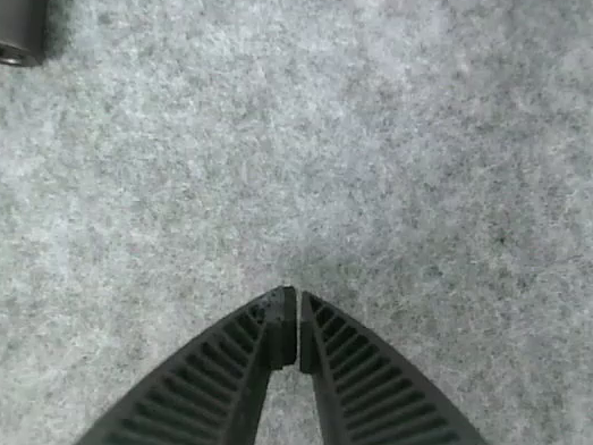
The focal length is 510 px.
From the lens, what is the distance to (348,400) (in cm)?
9.5

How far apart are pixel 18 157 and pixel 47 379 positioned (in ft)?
0.194

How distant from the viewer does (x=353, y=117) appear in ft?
0.460

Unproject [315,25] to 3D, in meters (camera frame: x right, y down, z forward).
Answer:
(0.005, -0.055, 0.143)

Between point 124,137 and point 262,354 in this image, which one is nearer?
point 262,354

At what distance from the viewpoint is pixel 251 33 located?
0.143 m

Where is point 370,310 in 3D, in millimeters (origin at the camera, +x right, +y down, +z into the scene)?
(20, 24, 136)

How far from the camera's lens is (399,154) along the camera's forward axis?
0.139m

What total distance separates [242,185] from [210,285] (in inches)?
1.10

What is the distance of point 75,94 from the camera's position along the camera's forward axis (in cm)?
14.4

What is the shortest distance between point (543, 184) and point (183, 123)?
0.329 ft

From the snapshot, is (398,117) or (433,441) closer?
(433,441)

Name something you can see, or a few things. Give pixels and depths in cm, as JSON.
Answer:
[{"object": "sleeve", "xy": [9, 5], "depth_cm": 13.6}]

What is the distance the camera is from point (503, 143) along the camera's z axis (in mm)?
138

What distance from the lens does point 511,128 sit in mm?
138

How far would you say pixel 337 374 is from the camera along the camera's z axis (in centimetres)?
10.3

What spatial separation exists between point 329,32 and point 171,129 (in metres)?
0.051

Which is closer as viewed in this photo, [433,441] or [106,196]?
[433,441]
